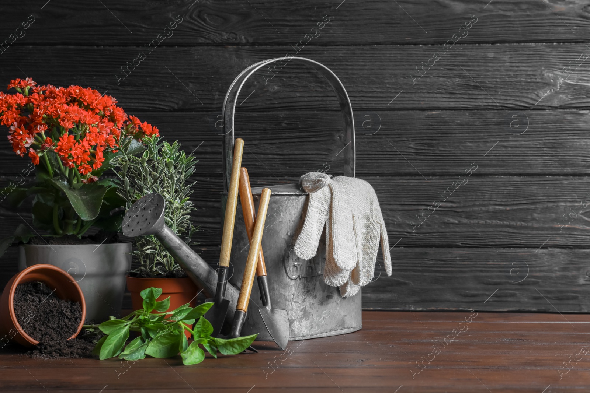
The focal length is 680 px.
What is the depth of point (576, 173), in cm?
111.5
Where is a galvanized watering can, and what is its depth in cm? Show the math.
Pixel: (283, 233)
Edges: (271, 59), (301, 339)
Size in pixels = √((301 - 271)² + (339 - 59)²) = 282 px
Actual size ≈ 38.2 cm
Depth = focal length · actual size / size in pixels = 680 · 38.2 / 282 = 92.1 cm
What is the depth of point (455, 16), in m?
1.12
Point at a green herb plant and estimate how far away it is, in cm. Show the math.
Pixel: (164, 333)
Edges: (85, 328), (256, 335)
Size in pixels = √((256 - 85)² + (335 - 328)²) = 171 px
Actual size ≈ 20.9 cm
Depth = focal length · actual size / size in pixels = 680 · 20.9 / 171 = 83.1 cm
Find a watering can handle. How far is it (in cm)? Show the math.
Pixel: (324, 73)
Edges: (223, 115), (351, 110)
Size in pixels = √((351 - 223)² + (115 - 110)²) = 128 px
Actual size ≈ 18.7 cm
Depth = focal length · actual size / size in pixels = 680 · 18.7 / 128 = 99.3 cm
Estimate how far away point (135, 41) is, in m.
1.14
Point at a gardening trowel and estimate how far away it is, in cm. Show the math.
Pixel: (226, 246)
Edges: (214, 336), (238, 138)
Size in pixels = √((238 - 214)² + (336 - 138)²) = 199 px
Actual size ≈ 25.8 cm
Depth = focal length · actual size / size in pixels = 680 · 25.8 / 199 = 88.2 cm
